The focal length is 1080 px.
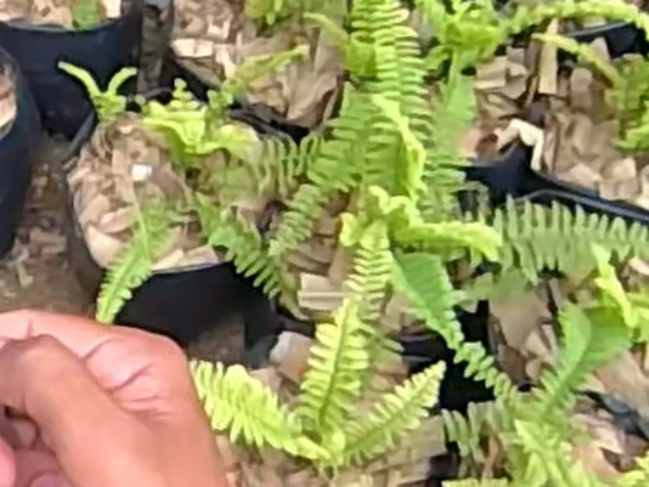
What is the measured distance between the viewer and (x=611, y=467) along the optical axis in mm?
652

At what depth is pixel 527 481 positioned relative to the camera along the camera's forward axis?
0.56 m

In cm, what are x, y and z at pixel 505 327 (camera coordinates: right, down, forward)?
(11.2, 5.3, 70.9)

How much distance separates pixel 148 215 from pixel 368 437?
0.22 meters

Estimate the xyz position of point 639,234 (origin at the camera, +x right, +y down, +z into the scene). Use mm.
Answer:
(189, -6, 694)

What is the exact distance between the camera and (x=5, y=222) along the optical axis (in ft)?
2.62

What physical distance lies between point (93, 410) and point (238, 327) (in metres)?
0.51

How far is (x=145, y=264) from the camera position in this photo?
68.6 centimetres

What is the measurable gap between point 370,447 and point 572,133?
331 millimetres

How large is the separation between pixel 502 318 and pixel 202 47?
30.0 centimetres

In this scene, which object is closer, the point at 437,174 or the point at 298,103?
the point at 437,174

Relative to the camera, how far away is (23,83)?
0.79 meters

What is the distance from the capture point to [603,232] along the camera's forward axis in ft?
2.31

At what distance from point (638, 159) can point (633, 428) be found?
8.40 inches

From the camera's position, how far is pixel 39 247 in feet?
2.78

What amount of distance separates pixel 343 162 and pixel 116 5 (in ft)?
0.84

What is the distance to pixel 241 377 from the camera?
1.858 ft

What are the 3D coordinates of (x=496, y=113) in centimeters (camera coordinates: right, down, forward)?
(12.0, -9.3, 79.8)

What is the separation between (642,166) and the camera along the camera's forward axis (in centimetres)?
79.0
